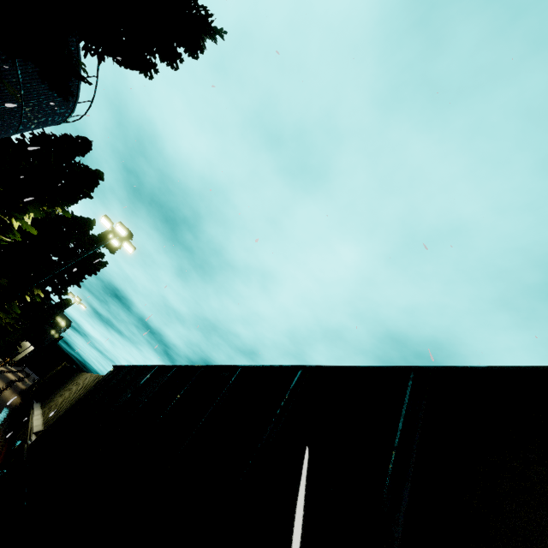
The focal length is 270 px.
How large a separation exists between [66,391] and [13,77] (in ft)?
51.0

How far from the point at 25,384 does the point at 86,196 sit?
59.1m

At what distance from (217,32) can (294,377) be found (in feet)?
44.5

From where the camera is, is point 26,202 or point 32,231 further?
point 32,231

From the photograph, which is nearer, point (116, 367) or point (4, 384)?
point (116, 367)

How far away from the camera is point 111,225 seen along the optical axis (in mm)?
15602

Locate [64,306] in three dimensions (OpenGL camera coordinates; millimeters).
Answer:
(-42787, -6562, -56000)

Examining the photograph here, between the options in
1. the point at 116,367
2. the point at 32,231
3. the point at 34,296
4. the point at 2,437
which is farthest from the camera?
the point at 34,296

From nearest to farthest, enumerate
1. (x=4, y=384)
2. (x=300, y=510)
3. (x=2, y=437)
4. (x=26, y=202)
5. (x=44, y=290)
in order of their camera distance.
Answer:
(x=300, y=510) → (x=26, y=202) → (x=2, y=437) → (x=4, y=384) → (x=44, y=290)

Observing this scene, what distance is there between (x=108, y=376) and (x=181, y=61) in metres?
11.2

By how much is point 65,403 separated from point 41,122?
16841 mm

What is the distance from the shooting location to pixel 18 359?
204 feet

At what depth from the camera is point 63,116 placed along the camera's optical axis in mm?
17766

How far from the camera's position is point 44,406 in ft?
48.1

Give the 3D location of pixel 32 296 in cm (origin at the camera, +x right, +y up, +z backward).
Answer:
(-2386, -224, -2703)

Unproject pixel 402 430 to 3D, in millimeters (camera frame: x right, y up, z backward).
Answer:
(802, -979, -1716)

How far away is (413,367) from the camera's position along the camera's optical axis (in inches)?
79.4

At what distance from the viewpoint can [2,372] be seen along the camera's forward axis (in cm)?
3778

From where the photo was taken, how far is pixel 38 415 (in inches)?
499

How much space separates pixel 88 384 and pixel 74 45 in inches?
659

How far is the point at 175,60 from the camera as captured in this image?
9.87 metres

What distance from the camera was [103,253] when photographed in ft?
111
